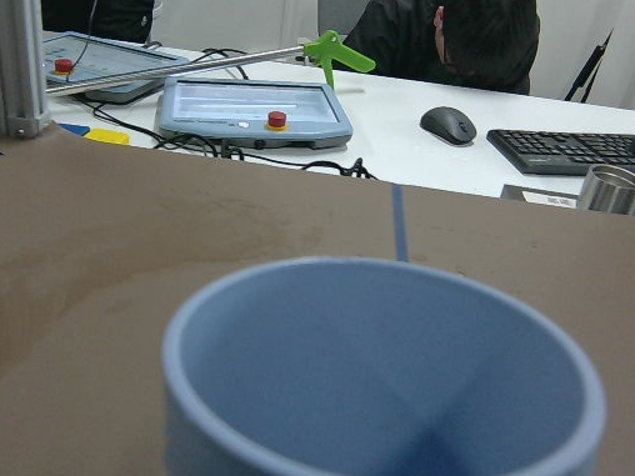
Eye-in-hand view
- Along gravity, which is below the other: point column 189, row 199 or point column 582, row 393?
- Of point column 189, row 199 and point column 582, row 393, point column 189, row 199 is lower.
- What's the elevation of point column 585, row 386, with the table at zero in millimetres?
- Measured up from the table, point column 585, row 386 is at 155 mm.
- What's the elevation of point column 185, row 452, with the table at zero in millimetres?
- Point column 185, row 452 is 149 mm above the table.
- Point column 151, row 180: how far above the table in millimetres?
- Relative to the table, the height of point column 151, row 180 is 0 mm.
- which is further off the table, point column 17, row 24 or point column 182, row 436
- Of point column 17, row 24 and point column 182, row 436, point column 182, row 436 is higher.
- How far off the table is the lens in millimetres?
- The camera is 282 mm above the table.
